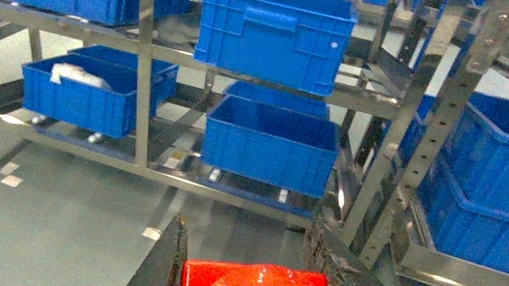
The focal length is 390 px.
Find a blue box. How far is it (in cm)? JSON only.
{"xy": [273, 33], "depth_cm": 79.7}
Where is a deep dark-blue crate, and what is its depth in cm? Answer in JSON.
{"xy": [105, 112], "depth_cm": 132.4}
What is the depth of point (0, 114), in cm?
139.1
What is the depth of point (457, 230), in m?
0.938
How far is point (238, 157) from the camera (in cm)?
124.6
